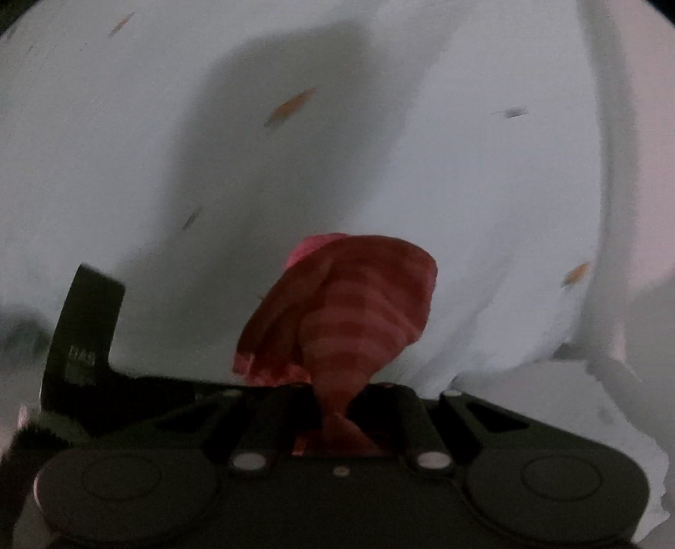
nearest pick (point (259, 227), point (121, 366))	Point (259, 227)
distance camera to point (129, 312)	0.437 m
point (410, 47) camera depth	0.308 m
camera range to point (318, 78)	0.327 m
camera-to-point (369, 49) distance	0.312 m
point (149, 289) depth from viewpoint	0.421 m
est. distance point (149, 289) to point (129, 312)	0.072 m
